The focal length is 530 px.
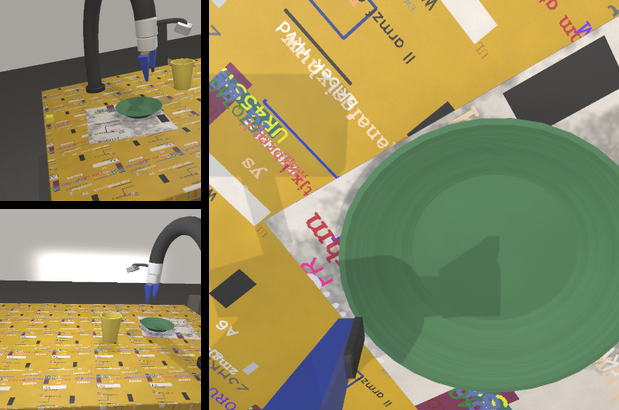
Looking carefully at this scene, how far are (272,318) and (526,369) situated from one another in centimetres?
15.3

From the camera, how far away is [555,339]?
29.5cm

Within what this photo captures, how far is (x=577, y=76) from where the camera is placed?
0.25 metres

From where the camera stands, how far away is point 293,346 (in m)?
0.34

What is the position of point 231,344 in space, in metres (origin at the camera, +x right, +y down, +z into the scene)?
(-0.112, 0.086, 0.339)

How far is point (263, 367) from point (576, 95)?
0.25 m

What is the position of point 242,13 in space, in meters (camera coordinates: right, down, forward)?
(-0.079, -0.089, 0.256)

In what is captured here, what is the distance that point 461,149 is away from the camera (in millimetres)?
254

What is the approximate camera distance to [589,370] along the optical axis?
0.32 metres

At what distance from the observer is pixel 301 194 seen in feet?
0.96

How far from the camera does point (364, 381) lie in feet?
1.12

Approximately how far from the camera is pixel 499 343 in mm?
305

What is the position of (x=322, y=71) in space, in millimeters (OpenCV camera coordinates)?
(-44, -65, 263)

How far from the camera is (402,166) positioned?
25.5 cm
